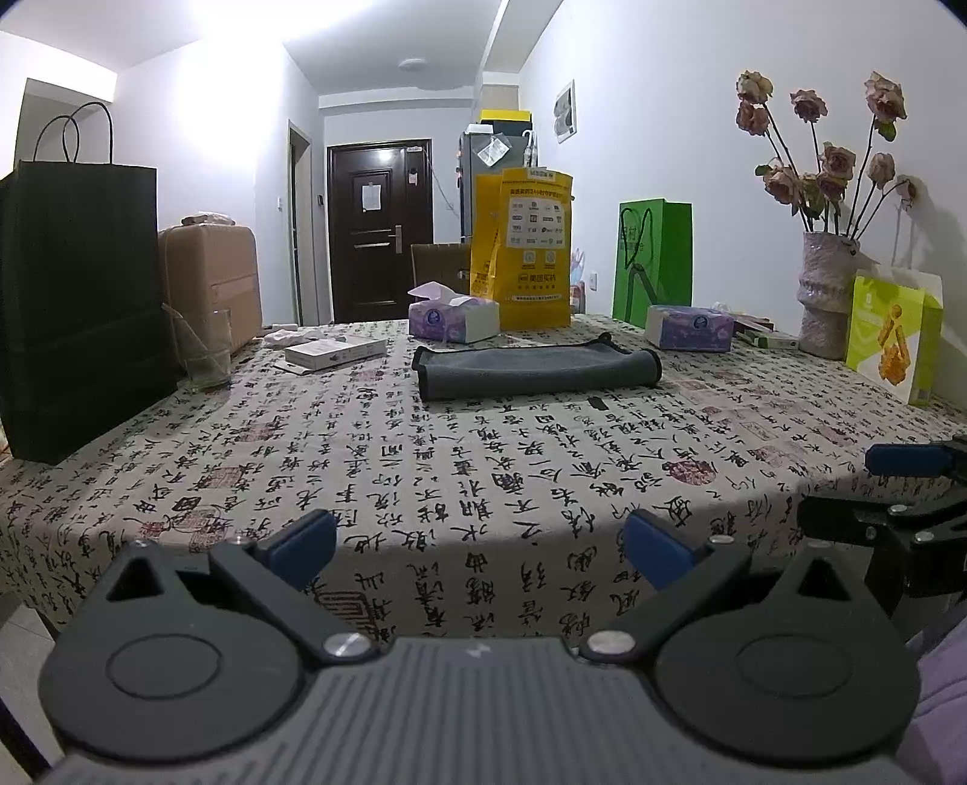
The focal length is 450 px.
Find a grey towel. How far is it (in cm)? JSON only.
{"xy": [535, 372], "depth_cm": 50.1}
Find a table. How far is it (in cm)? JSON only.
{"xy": [484, 471], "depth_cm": 34.2}
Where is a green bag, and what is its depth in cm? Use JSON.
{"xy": [653, 260], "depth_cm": 83.7}
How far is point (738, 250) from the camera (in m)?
1.082
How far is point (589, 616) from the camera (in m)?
0.286
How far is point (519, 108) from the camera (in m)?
3.377
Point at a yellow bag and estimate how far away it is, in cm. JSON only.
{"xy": [523, 248], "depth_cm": 78.5}
